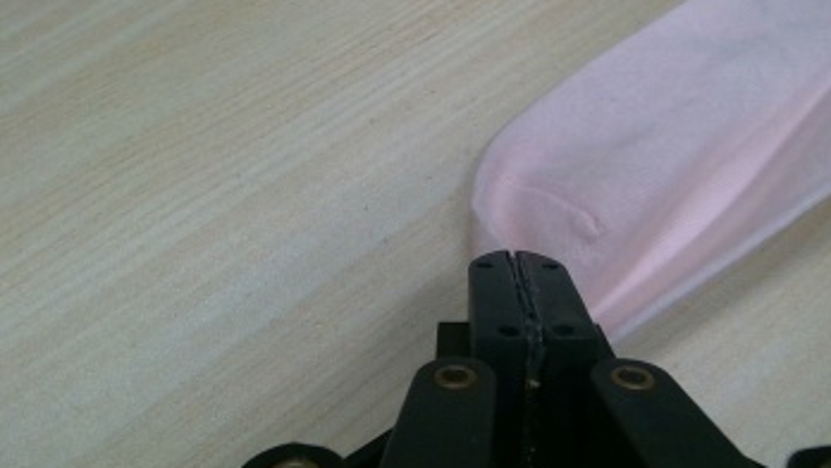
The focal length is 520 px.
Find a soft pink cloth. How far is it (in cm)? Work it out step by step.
Pixel: (786, 82)
Edge pixels: (664, 20), (789, 223)
Span in the image = √((789 − 664)² + (223 − 20)²) = 238 px
Actual span ≈ 6.4 cm
Distance = focal length × actual span / span in the image = 520 × 6.4 / 238 = 14.0 cm
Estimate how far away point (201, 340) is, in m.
0.11
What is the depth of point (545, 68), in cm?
13.6
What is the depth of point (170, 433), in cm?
10.3
